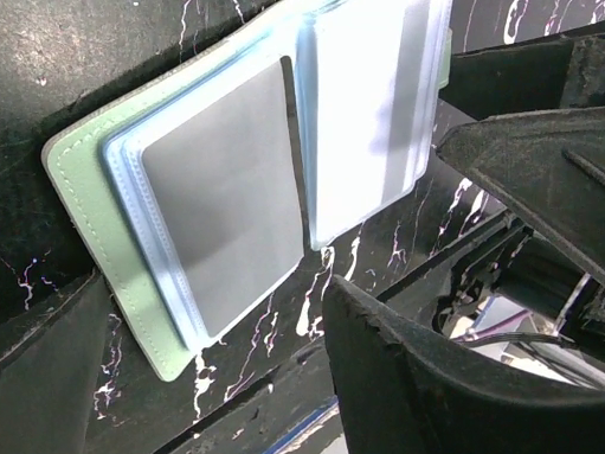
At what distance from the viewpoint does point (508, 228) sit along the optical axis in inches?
18.23

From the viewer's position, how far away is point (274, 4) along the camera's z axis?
0.147 m

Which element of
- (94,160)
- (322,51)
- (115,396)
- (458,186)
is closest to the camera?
(94,160)

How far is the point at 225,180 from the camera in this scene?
15.0 centimetres

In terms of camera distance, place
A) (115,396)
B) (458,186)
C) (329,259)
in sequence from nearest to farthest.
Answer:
(115,396) < (329,259) < (458,186)

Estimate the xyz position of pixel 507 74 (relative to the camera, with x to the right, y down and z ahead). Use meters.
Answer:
(0.083, -0.063, 0.224)

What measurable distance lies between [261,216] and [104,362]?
0.231ft

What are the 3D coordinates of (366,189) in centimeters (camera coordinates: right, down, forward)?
(2.4, -1.5, 20.8)

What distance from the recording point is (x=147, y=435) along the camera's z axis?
19.9cm

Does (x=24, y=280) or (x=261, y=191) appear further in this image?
(x=261, y=191)

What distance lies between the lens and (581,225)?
18.2 cm

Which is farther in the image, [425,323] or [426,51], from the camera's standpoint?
[425,323]

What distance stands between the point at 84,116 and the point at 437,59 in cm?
13.7

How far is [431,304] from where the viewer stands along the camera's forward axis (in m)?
0.419

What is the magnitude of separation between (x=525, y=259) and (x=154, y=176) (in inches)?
15.92

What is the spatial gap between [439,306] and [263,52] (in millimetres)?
333

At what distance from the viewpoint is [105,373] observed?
0.537 feet

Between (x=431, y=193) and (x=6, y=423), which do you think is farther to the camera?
(x=431, y=193)

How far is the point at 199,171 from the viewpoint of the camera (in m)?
0.140

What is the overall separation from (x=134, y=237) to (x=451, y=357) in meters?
0.086

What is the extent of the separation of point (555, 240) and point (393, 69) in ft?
0.256

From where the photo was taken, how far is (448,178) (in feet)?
1.026

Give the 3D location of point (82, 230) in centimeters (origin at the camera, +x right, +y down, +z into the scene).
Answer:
(-5.6, 0.1, 12.3)
